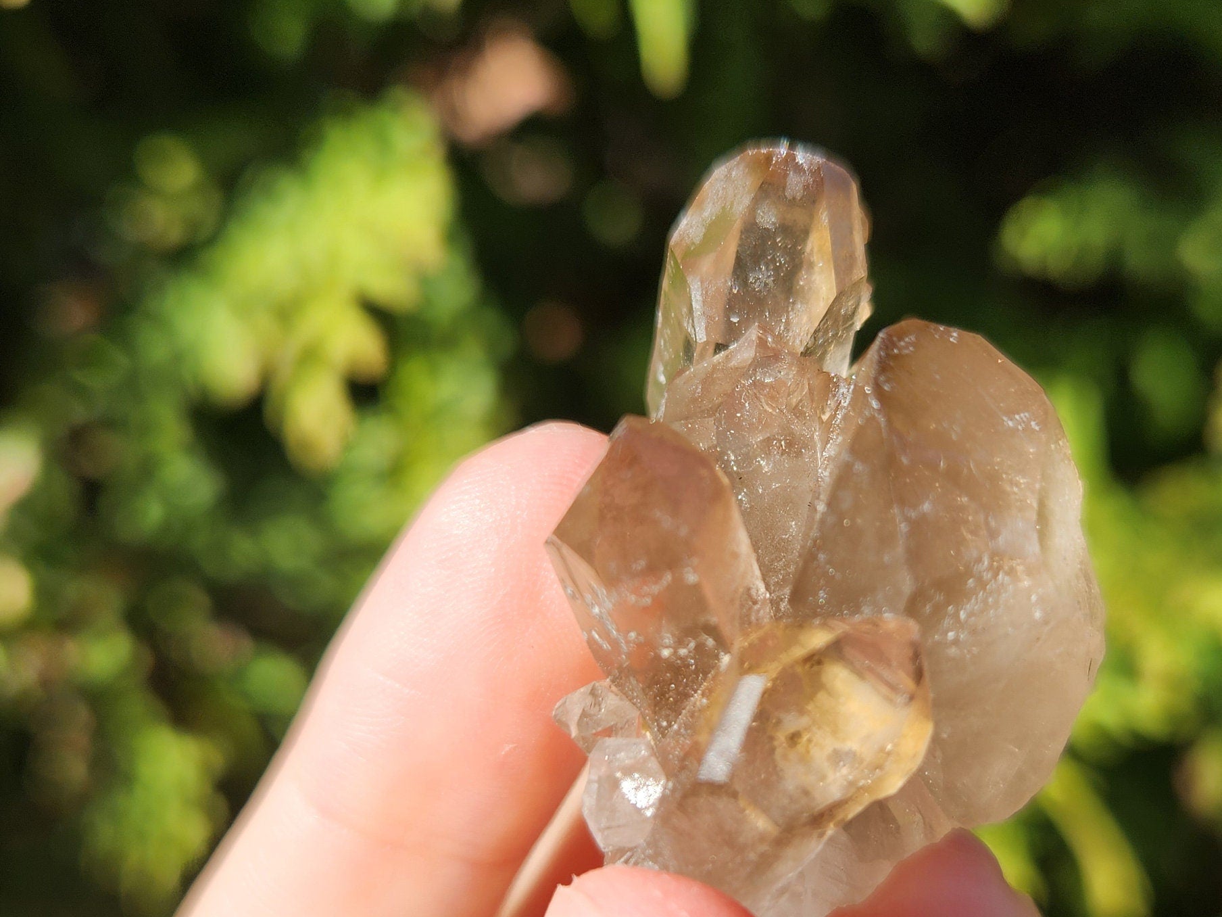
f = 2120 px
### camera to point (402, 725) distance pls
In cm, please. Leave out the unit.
15.5

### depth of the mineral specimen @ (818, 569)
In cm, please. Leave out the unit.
12.5

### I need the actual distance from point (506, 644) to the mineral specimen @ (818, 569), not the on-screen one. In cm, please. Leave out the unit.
3.5

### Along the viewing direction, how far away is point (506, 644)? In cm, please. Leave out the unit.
15.2

